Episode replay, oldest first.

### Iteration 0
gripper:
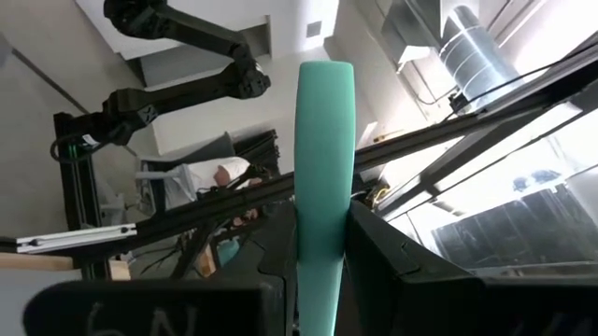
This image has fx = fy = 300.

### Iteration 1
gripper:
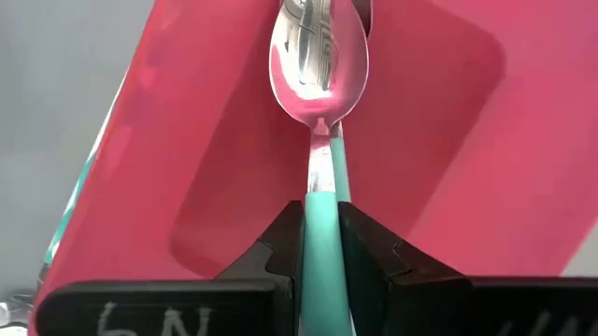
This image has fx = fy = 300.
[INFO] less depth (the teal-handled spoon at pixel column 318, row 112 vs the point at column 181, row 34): The teal-handled spoon at pixel column 318, row 112
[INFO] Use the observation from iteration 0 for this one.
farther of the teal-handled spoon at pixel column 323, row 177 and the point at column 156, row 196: The point at column 156, row 196
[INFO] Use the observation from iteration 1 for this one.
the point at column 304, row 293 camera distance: 0.08 m
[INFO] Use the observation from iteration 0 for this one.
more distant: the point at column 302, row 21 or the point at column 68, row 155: The point at column 302, row 21
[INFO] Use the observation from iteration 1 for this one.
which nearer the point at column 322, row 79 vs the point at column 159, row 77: The point at column 322, row 79
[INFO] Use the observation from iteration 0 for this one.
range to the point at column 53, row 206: 2.00 m
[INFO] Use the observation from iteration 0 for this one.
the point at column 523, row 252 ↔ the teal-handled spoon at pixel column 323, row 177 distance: 2.74 m
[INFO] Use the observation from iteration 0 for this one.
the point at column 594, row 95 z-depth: 1.02 m
